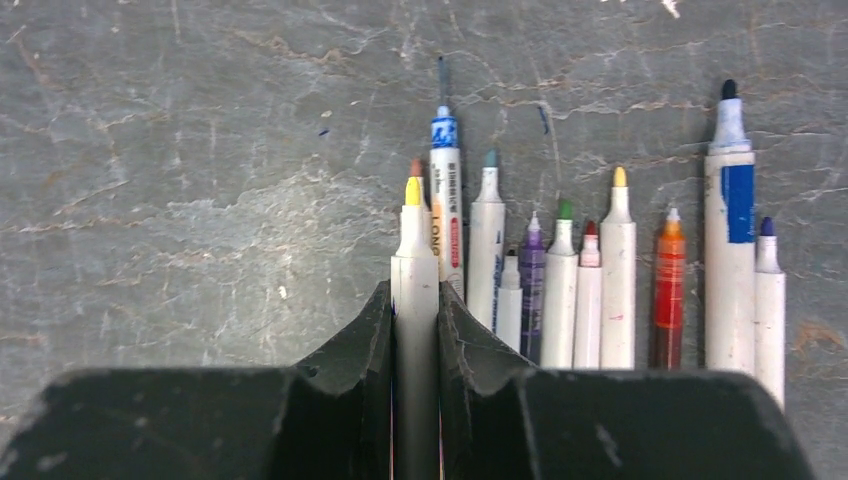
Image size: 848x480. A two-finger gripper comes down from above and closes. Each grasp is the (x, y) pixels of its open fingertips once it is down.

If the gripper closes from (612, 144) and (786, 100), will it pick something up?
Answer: No

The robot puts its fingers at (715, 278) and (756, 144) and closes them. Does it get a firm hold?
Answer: No

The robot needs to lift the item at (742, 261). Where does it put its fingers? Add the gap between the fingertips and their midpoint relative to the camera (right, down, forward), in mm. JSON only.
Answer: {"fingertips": [[652, 303], [823, 259]], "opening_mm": 64, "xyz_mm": [120, 15, 163]}

